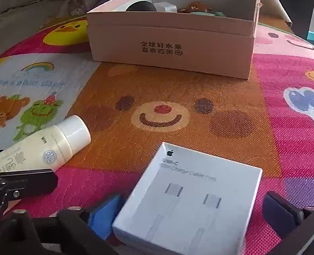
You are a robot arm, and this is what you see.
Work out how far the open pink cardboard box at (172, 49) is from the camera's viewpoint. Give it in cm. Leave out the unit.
27.2

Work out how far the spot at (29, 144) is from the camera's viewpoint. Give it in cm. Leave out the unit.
17.4

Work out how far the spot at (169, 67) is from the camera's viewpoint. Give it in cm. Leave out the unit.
29.0

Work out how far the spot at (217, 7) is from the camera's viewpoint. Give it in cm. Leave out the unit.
39.5

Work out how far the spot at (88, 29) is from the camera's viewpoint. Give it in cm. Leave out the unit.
29.5

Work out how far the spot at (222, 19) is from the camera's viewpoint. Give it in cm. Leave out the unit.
23.1

